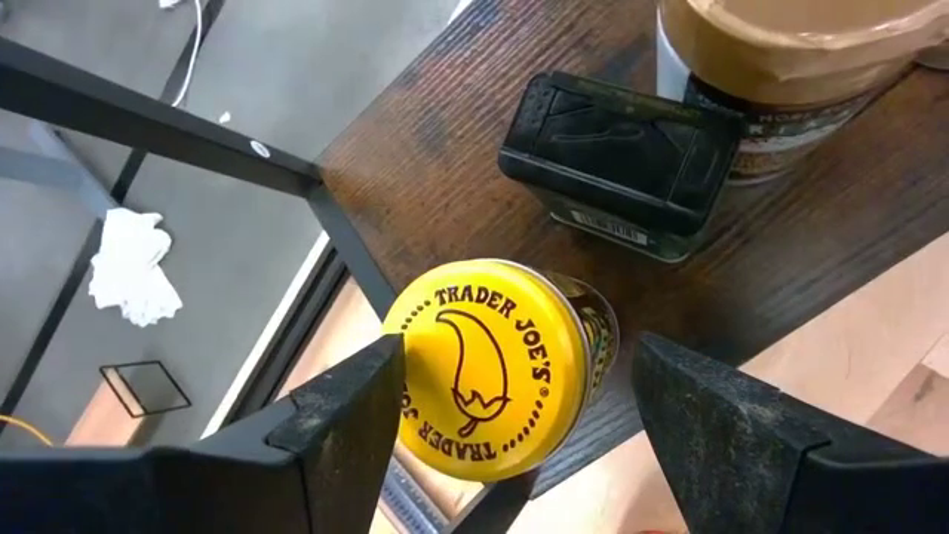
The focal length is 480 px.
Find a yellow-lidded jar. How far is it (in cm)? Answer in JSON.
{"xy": [482, 389], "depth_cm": 9.9}
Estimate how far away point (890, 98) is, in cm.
17.3
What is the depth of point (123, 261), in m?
1.62
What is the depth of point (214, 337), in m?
1.50
